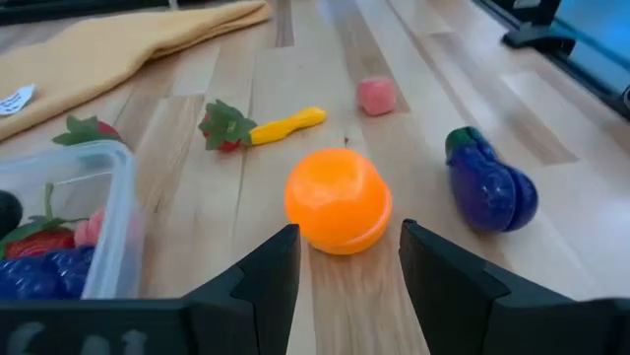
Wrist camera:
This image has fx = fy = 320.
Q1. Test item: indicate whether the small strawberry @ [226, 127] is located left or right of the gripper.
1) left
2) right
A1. 1

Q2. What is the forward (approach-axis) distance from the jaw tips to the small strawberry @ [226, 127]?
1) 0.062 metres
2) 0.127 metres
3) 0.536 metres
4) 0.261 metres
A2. 2

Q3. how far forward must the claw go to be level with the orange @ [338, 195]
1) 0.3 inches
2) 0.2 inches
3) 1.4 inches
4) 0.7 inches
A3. 3

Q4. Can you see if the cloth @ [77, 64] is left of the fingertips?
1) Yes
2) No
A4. 1

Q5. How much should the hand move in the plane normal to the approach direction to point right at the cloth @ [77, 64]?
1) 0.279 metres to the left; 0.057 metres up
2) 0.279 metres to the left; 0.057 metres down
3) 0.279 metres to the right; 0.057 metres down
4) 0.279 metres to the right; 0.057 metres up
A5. 1

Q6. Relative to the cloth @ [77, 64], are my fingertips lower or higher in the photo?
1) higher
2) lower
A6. 2

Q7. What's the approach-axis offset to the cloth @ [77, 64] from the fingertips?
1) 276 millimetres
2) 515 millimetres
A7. 1

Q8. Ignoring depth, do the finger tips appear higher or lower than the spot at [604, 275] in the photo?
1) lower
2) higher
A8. 2

